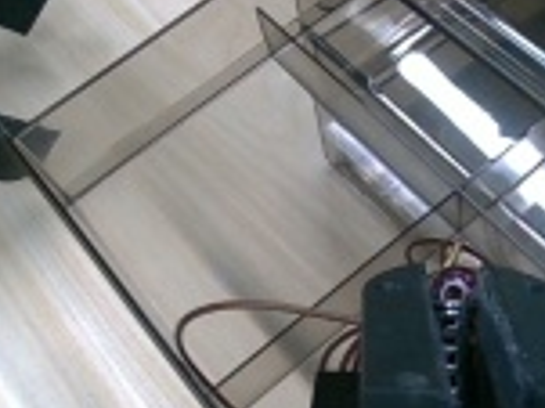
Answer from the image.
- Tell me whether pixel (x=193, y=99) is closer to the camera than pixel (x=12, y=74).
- yes
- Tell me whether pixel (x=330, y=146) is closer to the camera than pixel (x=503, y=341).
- no
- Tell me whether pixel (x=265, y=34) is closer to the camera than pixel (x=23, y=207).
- yes
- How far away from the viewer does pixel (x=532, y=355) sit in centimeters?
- roughly 7.8 centimetres
